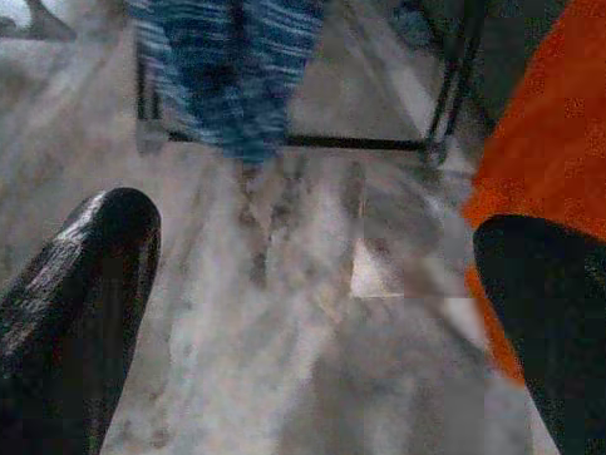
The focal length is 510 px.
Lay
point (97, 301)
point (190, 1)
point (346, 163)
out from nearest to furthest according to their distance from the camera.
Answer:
point (97, 301), point (190, 1), point (346, 163)

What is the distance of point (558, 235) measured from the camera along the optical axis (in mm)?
83

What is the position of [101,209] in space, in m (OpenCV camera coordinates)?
(-0.033, -0.003, 0.083)

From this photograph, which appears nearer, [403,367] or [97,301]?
[97,301]

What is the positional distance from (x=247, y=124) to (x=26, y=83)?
29.90 inches

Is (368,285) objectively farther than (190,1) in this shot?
Yes

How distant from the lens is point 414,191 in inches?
39.82

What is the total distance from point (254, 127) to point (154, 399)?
0.465 m

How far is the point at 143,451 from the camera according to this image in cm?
65.6

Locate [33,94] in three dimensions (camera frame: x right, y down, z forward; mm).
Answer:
(-504, -249, 926)

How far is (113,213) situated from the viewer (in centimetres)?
8.3

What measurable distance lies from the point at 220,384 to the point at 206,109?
1.521 ft

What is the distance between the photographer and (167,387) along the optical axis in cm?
70.6

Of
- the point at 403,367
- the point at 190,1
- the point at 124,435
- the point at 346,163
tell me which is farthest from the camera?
the point at 346,163

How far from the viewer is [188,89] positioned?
373mm

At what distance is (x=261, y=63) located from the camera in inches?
14.52

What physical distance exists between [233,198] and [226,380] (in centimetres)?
31.5

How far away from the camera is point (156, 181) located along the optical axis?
0.881m

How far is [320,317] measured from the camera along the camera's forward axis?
2.674 ft

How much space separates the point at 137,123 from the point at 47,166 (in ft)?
0.566

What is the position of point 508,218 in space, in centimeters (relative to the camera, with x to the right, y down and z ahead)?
(3.8, -0.2, 9.5)

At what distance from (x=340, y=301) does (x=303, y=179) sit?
0.248 meters

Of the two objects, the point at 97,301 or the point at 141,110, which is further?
the point at 141,110
